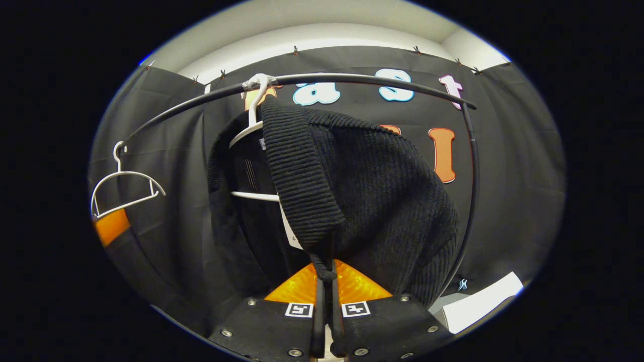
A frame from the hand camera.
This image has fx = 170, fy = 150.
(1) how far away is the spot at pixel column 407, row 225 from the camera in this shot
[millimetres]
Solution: 98 mm
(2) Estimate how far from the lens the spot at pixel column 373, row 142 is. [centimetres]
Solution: 10.0 cm
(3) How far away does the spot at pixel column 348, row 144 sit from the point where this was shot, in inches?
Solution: 4.3 in
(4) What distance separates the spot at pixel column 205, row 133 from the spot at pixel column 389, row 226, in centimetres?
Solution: 117.1 cm
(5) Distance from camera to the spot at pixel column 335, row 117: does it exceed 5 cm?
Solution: yes
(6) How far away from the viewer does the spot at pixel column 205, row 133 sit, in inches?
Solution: 31.8 in
